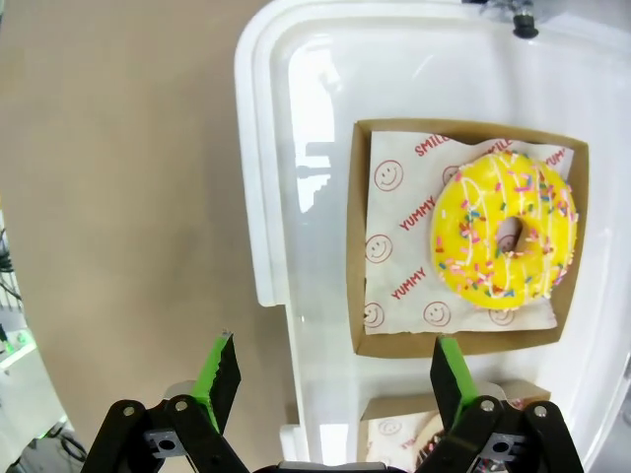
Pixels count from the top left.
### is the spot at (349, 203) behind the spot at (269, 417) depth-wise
nope

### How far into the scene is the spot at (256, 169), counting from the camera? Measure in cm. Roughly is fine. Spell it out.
eighteen centimetres

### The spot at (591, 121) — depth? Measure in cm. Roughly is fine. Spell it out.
eighteen centimetres

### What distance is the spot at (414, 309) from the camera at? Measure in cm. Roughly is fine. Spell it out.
twenty-two centimetres

